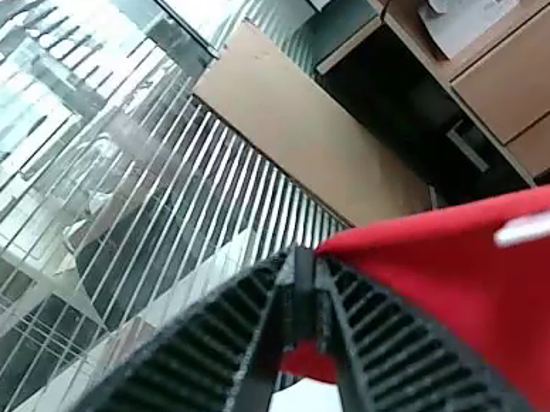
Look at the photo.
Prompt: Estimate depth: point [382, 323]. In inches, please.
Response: 4.2 inches

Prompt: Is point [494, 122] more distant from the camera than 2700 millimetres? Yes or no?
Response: no

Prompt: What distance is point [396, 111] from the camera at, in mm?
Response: 2178 millimetres

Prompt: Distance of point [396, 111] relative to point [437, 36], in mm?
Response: 517 millimetres

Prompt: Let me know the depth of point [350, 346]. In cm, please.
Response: 10.3 centimetres

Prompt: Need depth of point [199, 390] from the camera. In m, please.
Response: 0.094 metres

